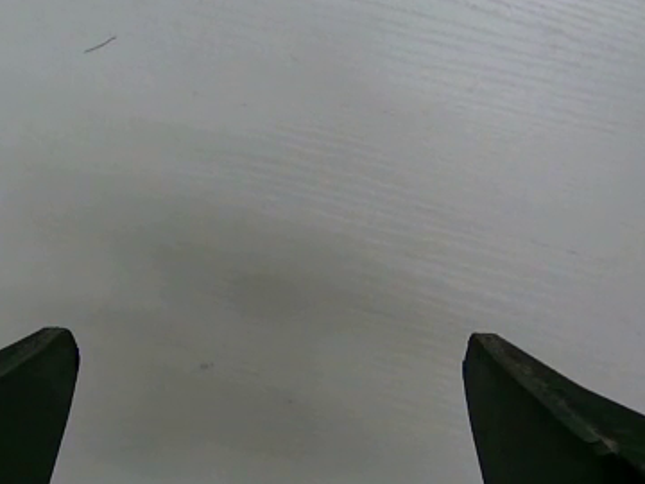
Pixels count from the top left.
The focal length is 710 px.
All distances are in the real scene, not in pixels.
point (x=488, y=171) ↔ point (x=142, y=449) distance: 7.5 inches
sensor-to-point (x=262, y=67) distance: 10.5 inches
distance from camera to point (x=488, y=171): 10.8 inches
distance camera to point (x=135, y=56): 10.5 inches
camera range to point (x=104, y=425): 12.0 inches
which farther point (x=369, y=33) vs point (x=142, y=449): point (x=142, y=449)
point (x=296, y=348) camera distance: 11.6 inches
